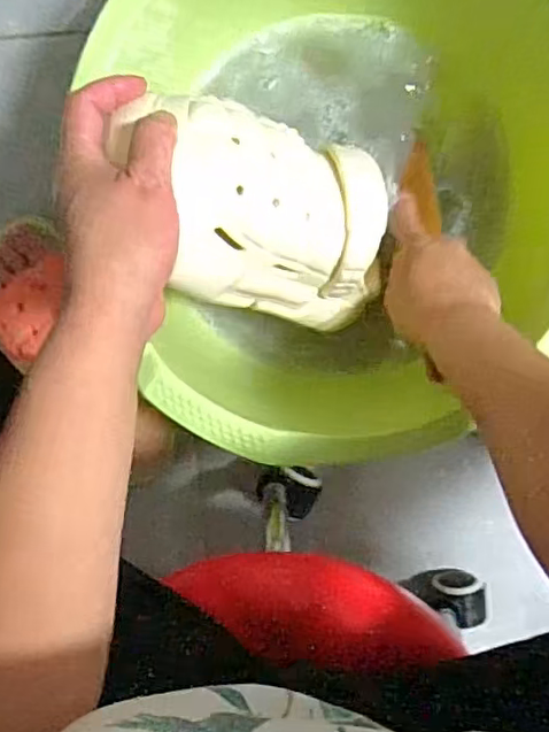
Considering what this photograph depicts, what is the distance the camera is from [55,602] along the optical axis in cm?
26.6

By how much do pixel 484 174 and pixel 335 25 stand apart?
0.170 metres

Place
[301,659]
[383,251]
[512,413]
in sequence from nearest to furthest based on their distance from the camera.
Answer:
[512,413]
[301,659]
[383,251]

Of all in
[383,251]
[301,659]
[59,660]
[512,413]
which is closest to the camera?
[59,660]

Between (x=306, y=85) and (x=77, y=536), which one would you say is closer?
(x=77, y=536)

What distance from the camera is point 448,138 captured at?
0.581m

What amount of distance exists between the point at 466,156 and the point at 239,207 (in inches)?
10.73

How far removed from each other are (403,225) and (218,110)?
218mm

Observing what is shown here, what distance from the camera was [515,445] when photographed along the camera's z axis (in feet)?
1.173

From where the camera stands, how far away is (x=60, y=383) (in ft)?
0.982

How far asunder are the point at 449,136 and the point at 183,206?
1.005 ft

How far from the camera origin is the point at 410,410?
23.09 inches

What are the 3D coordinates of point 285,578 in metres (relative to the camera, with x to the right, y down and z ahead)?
(0.008, 0.153, 0.466)

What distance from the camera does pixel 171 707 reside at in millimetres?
233

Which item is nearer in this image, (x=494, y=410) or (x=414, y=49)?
(x=494, y=410)

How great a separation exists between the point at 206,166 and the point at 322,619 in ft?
0.992

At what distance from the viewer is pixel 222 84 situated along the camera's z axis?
56.8 centimetres

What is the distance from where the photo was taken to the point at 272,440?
468 mm

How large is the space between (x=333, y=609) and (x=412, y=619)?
54 mm

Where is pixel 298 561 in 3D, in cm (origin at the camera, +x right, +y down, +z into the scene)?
(1.7, 14.3, 47.3)

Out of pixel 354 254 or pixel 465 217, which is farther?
pixel 465 217

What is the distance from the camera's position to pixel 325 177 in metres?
0.429

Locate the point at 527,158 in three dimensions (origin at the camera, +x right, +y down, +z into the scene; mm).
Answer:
(196, -158, 521)
